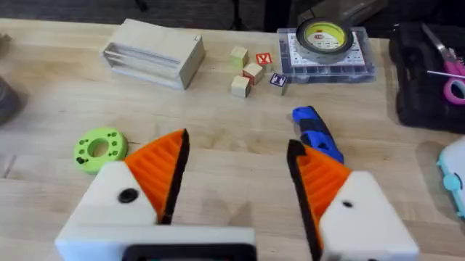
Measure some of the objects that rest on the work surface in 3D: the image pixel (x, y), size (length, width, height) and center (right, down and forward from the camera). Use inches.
1. green plastic ring: [118, 146], [3.5, 3.1, 0.8], [-9.3, 1.4, 19.1] in
2. small wooden block: [240, 86], [1.4, 1.2, 1.2], [0.7, -3.4, 21.0] in
3. small wooden block: [277, 81], [1.3, 1.2, 1.2], [3.6, -3.5, 21.0] in
4. clear plastic organizer case: [359, 67], [7.5, 5.3, 1.4], [7.6, -6.2, 22.1] in
5. white wooden box: [171, 57], [7.5, 4.3, 2.1], [-6.4, -6.4, 22.5] in
6. small wooden block: [254, 72], [1.4, 1.3, 1.2], [1.7, -4.5, 21.6] in
7. small wooden block: [264, 60], [1.3, 1.1, 1.2], [2.6, -5.5, 22.1] in
8. small wooden block: [239, 57], [1.4, 1.3, 1.2], [0.6, -6.1, 22.5] in

